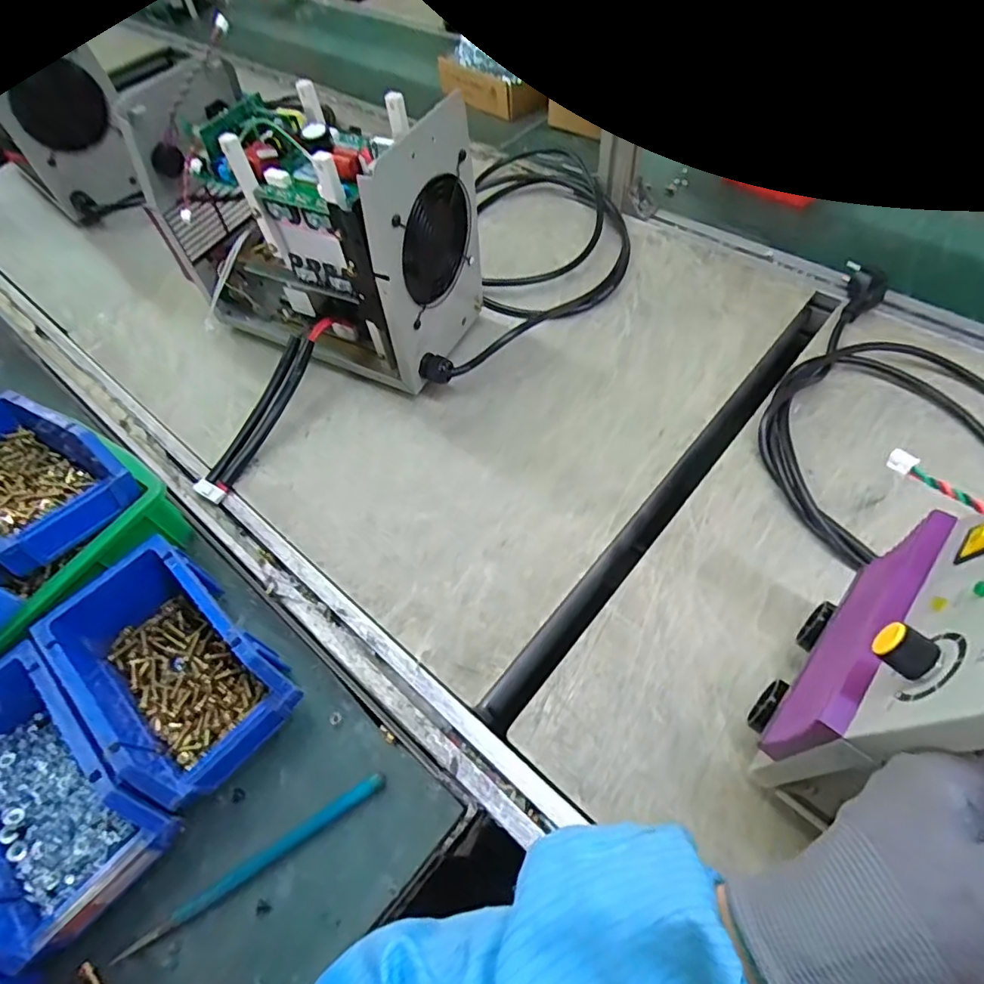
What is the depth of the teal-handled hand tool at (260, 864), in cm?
34.6
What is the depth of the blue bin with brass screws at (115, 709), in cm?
38.8
